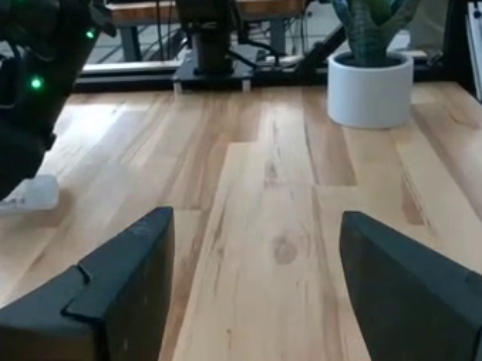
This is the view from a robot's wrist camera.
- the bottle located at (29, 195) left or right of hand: Left
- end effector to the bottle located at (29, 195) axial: 29.6 centimeters
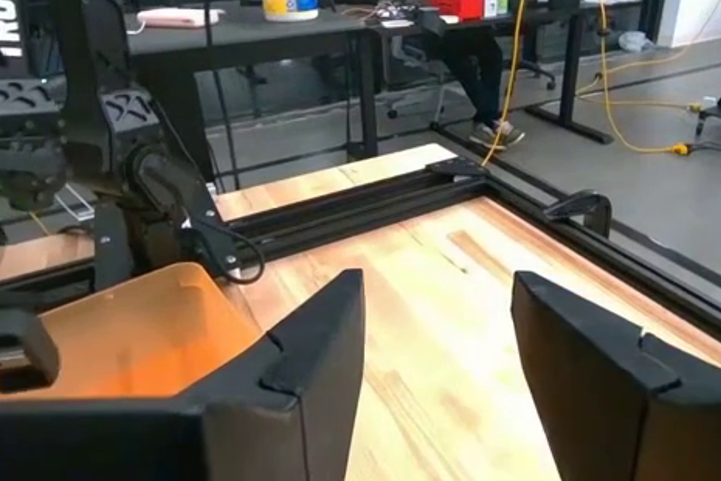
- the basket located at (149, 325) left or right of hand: Left
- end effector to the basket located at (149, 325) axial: 24.0 centimeters
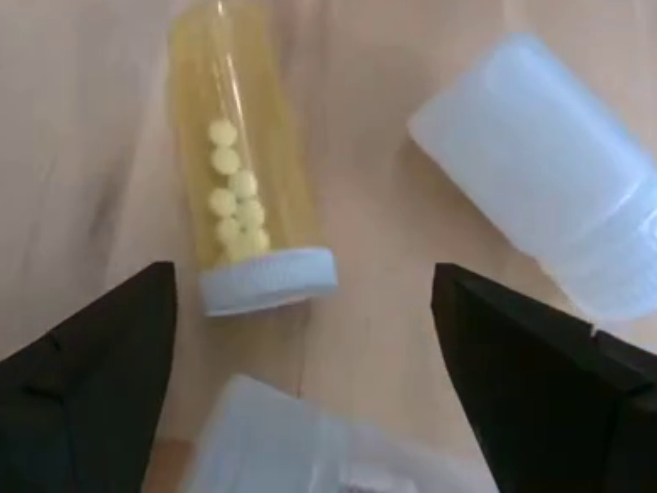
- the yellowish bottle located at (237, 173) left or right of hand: Left
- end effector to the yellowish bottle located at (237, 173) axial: 0.8 centimeters
